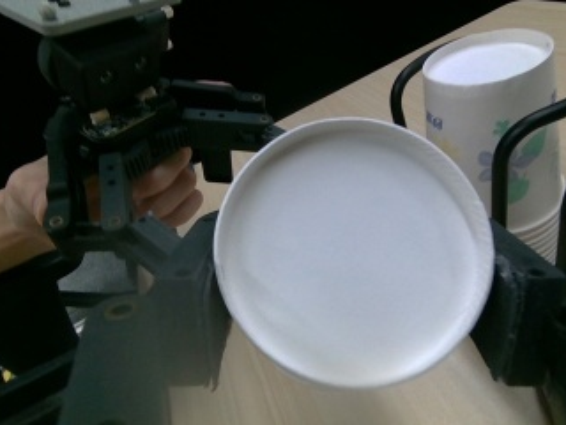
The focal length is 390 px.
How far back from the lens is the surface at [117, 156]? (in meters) The camera is 0.183 meters from the surface at [117, 156].
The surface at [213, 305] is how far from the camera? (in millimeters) The camera is 76 millimeters from the surface at [213, 305].
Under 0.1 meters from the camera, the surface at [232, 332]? No.
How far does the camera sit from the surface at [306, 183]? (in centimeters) Its depth is about 8.2 centimeters.
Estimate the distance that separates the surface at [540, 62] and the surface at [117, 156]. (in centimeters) It comes to 18.6 centimeters.
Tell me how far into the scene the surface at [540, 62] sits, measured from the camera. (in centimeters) Around 14.5 centimeters.
